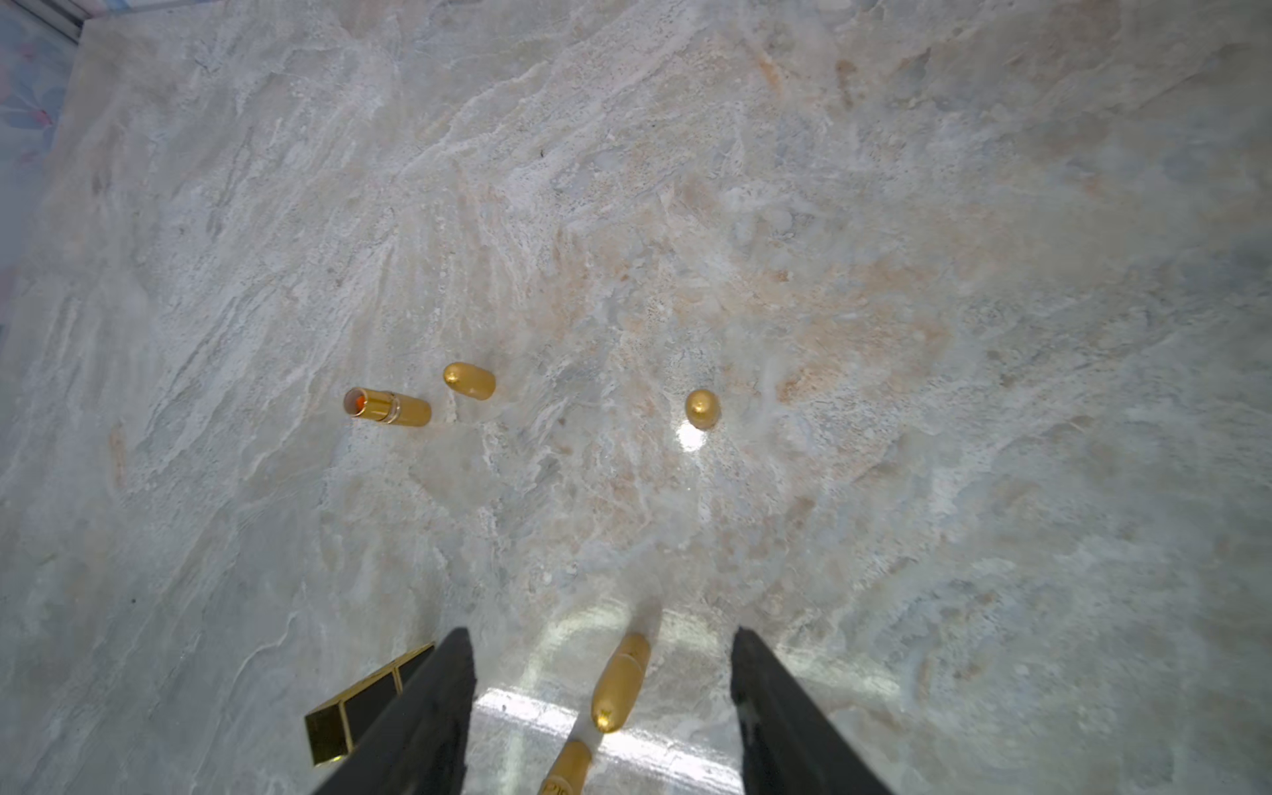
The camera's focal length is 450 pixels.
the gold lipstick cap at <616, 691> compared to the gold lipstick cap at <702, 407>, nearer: The gold lipstick cap at <616, 691>
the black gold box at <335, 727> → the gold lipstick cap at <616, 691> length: 139 mm
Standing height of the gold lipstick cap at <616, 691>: 72 mm
